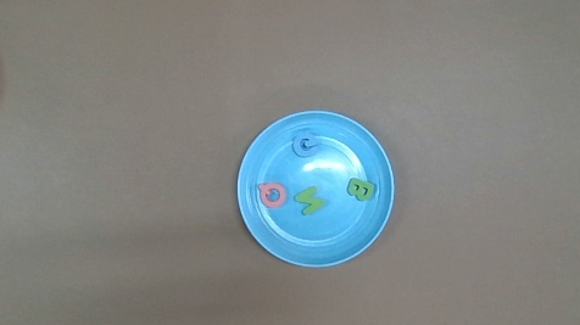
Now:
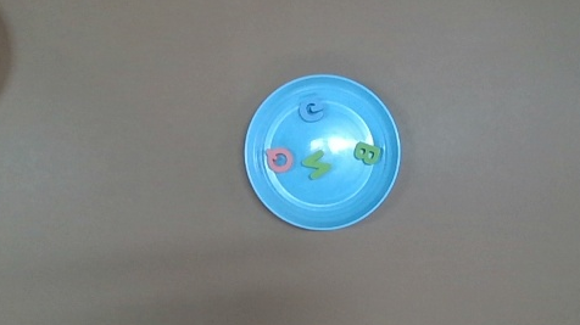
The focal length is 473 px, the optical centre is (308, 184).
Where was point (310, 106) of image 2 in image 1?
[303, 141]
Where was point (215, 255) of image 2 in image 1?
[206, 289]
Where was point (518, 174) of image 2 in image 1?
[509, 211]
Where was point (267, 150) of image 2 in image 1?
[260, 185]
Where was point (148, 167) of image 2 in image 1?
[139, 199]
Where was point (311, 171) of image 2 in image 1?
[304, 206]
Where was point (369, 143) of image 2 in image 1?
[363, 179]
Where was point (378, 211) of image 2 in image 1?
[370, 246]
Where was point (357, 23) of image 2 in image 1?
[352, 58]
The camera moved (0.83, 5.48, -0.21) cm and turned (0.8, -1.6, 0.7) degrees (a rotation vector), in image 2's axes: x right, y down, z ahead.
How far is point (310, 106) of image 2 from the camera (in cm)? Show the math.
Same point in image 1: (303, 141)
Lens distortion: small
With the camera's turn undone = (303, 141) rotated by (-0.8, 1.6, -0.7) degrees = (316, 148)
Parallax in y = 148 − 106 = 42 px
Pixels from centre = 148 − 184 = -36 px
Depth = (focal length × move down − pixels from centre × move ahead) ÷ parallax = (473 × 5.48 − (-36) × (-0.21)) ÷ 42 = (2592.04 − 7.56) ÷ 42 = 2584.48 ÷ 42 = 61.5 cm
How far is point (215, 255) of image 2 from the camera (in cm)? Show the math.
Same point in image 1: (206, 289)
Lens distortion: small
With the camera's turn undone = (206, 289) rotated by (-0.8, 1.6, -0.7) degrees = (221, 297)
Parallax in y = 297 − 255 = 42 px
Pixels from centre = 297 − 184 = 113 px
Depth = (focal length × move down − pixels from centre × move ahead) ÷ parallax = (473 × 5.48 − 113 × (-0.21)) ÷ 42 = (2592.04 − (-23.73)) ÷ 42 = 2615.77 ÷ 42 = 62.3 cm
